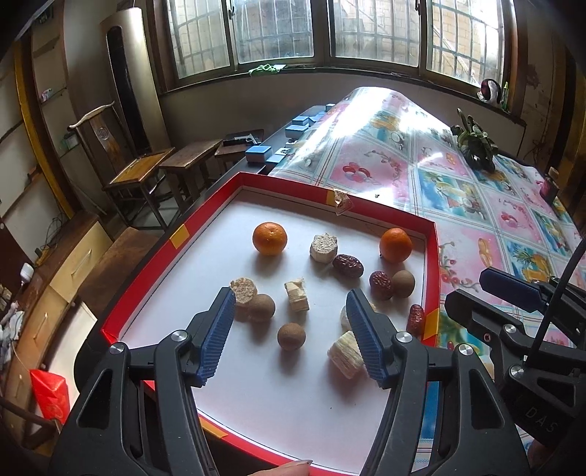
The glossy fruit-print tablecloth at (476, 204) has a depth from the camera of 282mm.
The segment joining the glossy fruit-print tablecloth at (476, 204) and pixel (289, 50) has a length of 1542mm.
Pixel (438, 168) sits 362mm from the camera.
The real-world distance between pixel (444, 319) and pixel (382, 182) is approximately 232mm.
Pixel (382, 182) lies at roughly 331mm from the camera.
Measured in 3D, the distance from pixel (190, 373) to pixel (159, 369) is 11mm.
